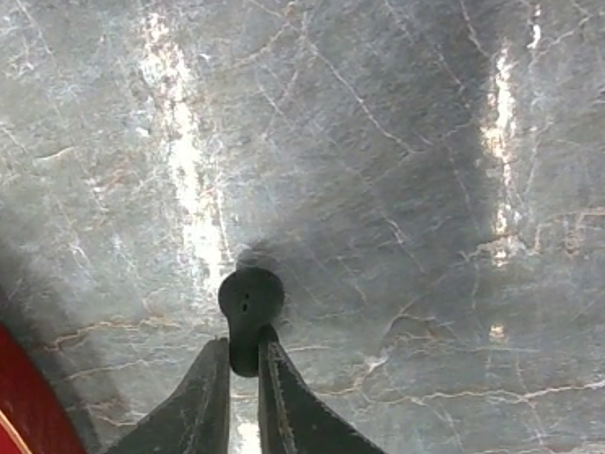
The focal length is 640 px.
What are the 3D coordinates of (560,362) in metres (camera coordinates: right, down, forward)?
(0.061, 0.032, 0.153)

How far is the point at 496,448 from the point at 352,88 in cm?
10.0

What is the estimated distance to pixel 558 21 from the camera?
0.12 meters

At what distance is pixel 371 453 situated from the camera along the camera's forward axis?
0.09m

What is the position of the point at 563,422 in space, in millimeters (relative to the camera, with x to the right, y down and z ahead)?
(64, 49, 159)

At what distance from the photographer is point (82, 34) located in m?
0.14

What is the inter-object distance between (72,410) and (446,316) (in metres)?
0.11

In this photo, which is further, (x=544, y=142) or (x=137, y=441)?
(x=544, y=142)

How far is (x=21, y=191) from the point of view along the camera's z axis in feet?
0.52

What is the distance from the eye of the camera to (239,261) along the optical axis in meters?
0.16

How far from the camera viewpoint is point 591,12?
12.4 cm

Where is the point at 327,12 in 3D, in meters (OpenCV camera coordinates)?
(0.005, -0.043, 0.131)

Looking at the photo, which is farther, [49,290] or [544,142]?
[49,290]

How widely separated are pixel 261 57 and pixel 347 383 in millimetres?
84

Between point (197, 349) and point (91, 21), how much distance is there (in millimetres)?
85

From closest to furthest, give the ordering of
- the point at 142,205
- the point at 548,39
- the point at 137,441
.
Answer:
the point at 137,441
the point at 548,39
the point at 142,205

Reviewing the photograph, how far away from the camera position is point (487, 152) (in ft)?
0.45

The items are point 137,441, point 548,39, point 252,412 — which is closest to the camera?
point 137,441

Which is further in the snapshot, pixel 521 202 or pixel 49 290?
pixel 49 290

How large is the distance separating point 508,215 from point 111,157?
0.09 metres

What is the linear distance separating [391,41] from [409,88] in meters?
0.01

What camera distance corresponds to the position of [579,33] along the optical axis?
0.412ft

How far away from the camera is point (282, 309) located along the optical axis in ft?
0.52
